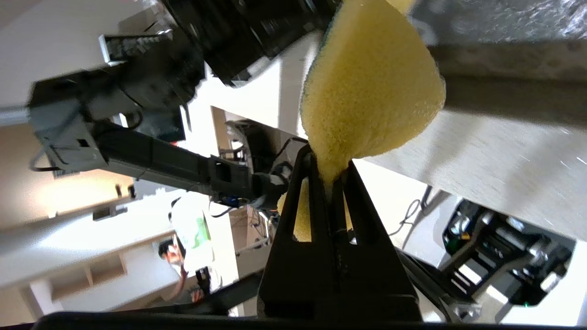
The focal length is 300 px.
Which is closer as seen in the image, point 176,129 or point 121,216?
point 176,129

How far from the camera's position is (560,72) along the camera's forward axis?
27.8 centimetres

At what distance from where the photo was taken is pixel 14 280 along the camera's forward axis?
2646 millimetres

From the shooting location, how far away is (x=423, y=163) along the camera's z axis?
0.38m

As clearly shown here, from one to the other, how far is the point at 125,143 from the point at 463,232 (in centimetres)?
107.7

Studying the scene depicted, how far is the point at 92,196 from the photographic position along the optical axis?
3022 millimetres

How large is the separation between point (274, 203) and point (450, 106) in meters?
0.44

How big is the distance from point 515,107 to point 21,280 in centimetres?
376.8

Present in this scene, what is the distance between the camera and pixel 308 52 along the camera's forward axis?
530 millimetres

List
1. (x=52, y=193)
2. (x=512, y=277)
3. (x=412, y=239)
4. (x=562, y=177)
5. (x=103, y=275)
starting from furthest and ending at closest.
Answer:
(x=103, y=275), (x=52, y=193), (x=412, y=239), (x=512, y=277), (x=562, y=177)

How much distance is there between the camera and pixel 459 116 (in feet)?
1.07

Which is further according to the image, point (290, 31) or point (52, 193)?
point (52, 193)

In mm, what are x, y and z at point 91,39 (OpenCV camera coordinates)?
(-1008, -614, 1477)

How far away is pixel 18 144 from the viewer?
262.7 cm

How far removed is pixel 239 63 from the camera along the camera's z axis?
12.79 inches

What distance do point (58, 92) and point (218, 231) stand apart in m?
1.35

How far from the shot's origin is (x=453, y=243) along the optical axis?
1.07m

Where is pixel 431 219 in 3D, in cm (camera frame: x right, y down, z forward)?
(51.9, 21.5, 111.7)

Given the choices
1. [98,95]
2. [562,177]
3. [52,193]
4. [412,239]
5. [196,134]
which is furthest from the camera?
[52,193]

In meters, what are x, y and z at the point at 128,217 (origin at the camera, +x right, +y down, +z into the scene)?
(-1.789, 0.600, 3.195)

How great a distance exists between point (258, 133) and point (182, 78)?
86.27 inches

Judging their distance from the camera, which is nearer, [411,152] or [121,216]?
[411,152]

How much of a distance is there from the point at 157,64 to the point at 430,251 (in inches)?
45.64
